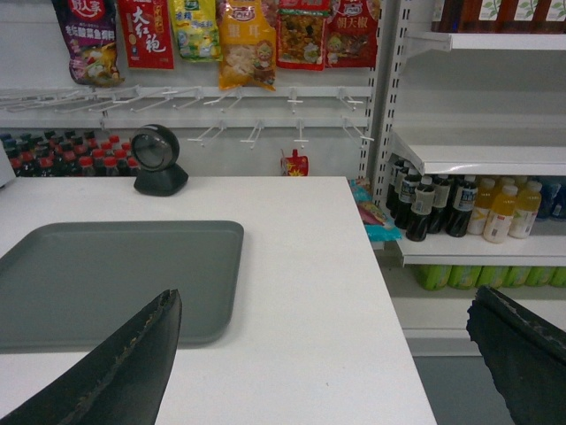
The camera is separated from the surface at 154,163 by 692mm.
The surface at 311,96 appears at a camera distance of 1135mm.
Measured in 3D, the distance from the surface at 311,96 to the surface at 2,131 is 1023mm.
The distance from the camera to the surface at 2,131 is 1160mm.
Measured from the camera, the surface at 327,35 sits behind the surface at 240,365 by 653mm.
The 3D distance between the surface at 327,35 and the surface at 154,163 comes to 657mm.
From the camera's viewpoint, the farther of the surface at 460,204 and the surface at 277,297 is the surface at 460,204.
